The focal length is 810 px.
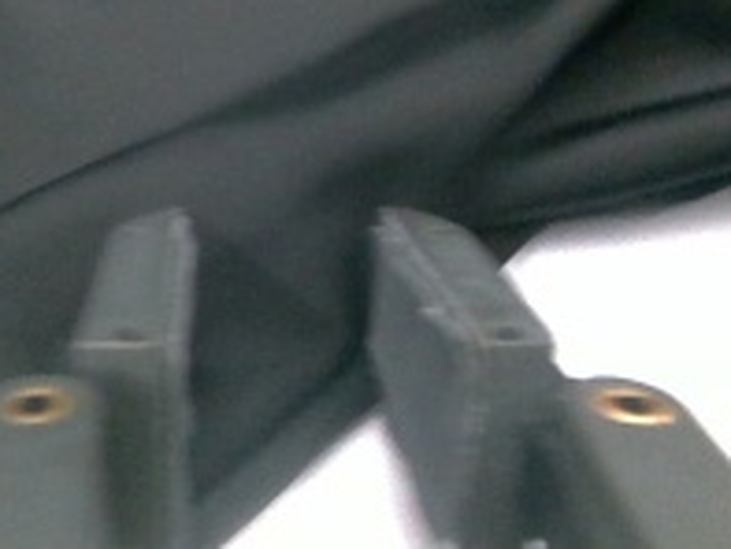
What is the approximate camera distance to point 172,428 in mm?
72

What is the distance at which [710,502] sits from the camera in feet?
0.204

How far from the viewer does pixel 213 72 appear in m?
0.130

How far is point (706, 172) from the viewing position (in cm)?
12.7

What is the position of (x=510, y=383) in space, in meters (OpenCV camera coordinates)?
(0.012, 0.009, 0.075)

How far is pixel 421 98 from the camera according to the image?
124mm

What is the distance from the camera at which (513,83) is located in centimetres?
12.4

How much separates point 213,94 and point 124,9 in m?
0.032

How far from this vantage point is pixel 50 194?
118 millimetres

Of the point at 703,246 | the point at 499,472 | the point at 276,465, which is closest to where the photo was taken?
the point at 499,472

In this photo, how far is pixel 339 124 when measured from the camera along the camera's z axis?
0.403 ft

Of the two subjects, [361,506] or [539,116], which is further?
[539,116]

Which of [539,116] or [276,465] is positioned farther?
[539,116]

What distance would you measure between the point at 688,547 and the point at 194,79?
99 millimetres

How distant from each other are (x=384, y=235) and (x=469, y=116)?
0.106ft

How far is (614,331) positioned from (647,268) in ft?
0.039

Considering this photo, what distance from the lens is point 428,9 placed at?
0.448 feet

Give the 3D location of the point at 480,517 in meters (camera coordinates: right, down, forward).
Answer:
(0.010, 0.022, 0.078)

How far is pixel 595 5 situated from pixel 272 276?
0.066 metres

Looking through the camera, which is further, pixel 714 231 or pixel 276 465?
pixel 714 231

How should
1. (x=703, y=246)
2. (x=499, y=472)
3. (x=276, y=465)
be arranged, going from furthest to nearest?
1. (x=703, y=246)
2. (x=276, y=465)
3. (x=499, y=472)

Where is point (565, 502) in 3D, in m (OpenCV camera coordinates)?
(0.015, 0.018, 0.070)

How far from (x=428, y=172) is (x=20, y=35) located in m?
0.079
